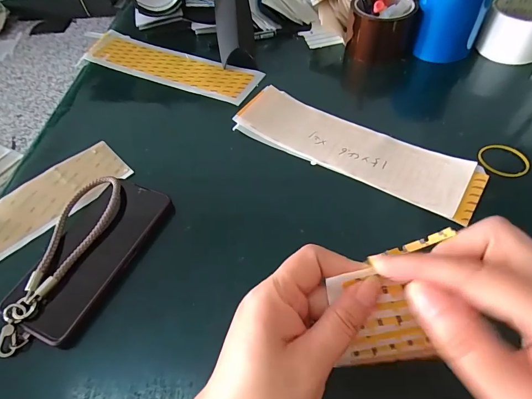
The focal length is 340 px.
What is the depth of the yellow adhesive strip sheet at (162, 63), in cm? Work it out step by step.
Opposite edges: (93, 44), (253, 89)
Physical size ≈ 26.2 cm
Size in pixels = sqrt((253 - 93)^2 + (89 - 44)^2) = 166 px
Depth = focal length * physical size / size in pixels = 340 * 26.2 / 166 = 53.7 cm
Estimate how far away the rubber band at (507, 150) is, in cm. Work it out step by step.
Opposite edges: (477, 152), (529, 169)
Physical size ≈ 6.2 cm
Size in pixels = sqrt((529 - 477)^2 + (169 - 152)^2) = 55 px
Depth = focal length * physical size / size in pixels = 340 * 6.2 / 55 = 38.3 cm
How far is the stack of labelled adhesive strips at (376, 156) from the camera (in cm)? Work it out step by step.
Opposite edges: (247, 103), (479, 198)
Physical size ≈ 29.9 cm
Size in pixels = sqrt((479 - 247)^2 + (198 - 103)^2) = 251 px
Depth = focal length * physical size / size in pixels = 340 * 29.9 / 251 = 40.5 cm
